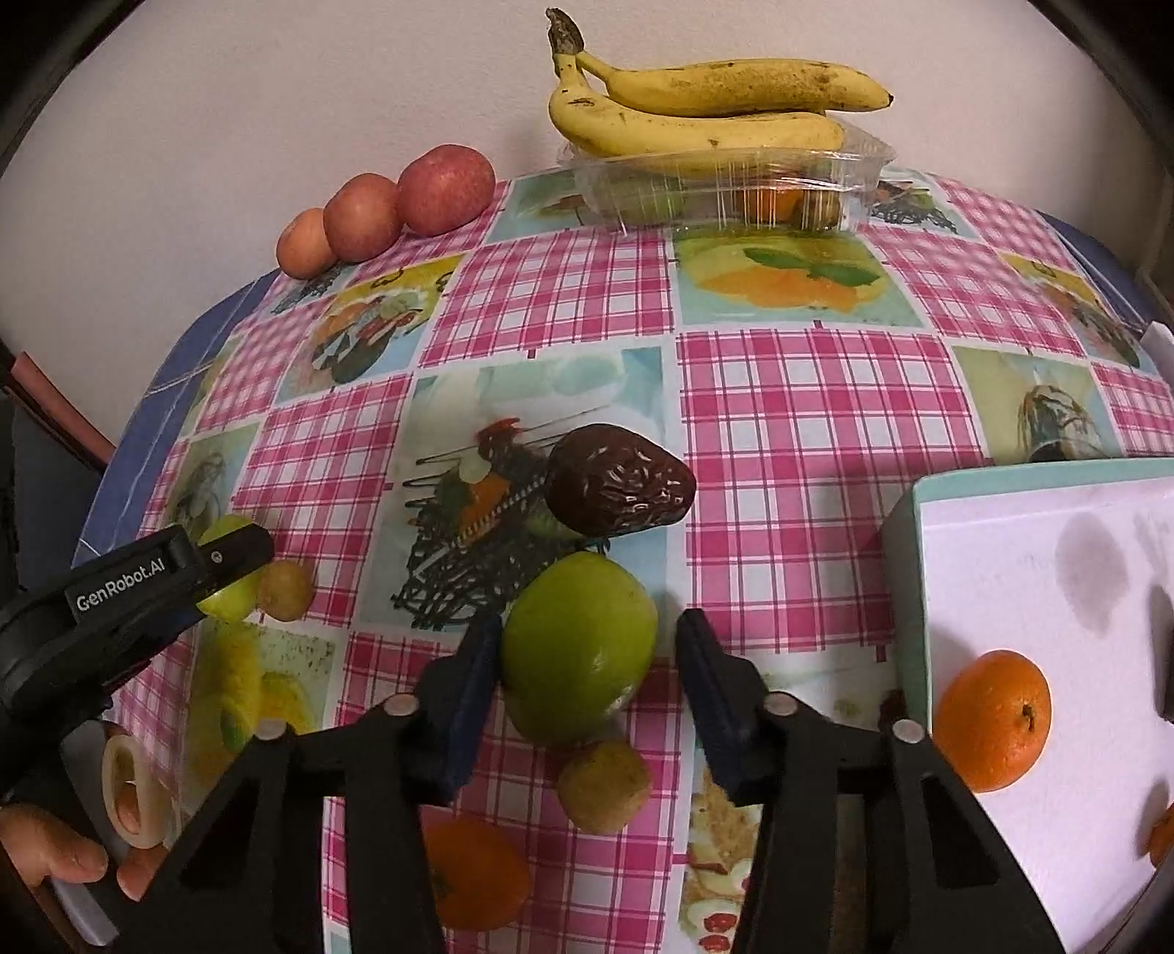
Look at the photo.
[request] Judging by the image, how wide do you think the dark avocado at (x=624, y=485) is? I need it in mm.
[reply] 43
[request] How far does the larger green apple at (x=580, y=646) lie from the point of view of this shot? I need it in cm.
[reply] 9.8
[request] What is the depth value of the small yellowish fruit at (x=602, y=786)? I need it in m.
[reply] 0.092
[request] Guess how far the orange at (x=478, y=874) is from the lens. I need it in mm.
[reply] 81
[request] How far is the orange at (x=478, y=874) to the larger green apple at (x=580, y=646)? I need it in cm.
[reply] 6.6
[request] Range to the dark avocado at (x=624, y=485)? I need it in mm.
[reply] 123
